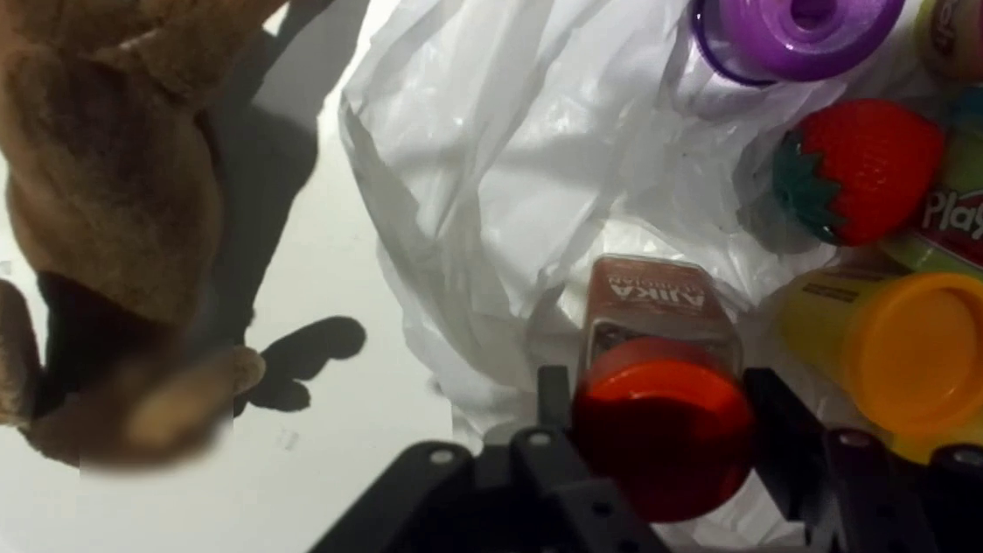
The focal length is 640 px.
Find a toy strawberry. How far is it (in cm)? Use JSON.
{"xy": [857, 158], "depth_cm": 19.1}
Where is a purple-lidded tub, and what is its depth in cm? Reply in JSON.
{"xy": [771, 40], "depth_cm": 16.6}
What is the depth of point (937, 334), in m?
0.193
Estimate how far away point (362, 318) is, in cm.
25.9
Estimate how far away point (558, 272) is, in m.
0.235
